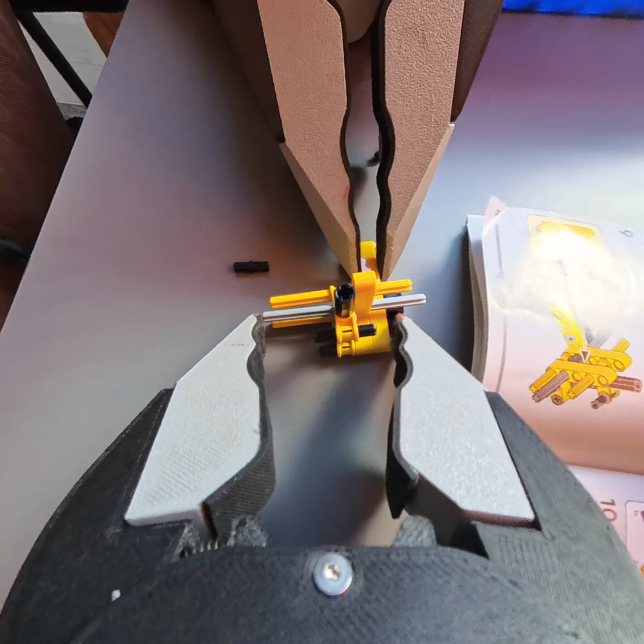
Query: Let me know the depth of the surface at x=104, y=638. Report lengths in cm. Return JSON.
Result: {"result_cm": 4.0}
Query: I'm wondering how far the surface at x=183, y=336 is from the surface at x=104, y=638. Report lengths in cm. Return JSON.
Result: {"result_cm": 12.4}
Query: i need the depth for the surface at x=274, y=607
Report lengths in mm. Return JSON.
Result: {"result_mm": 43}
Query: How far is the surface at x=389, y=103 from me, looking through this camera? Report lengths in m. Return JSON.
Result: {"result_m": 0.119}
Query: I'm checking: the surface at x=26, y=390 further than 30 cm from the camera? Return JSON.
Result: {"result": false}
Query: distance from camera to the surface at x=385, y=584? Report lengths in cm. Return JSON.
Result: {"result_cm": 4.5}
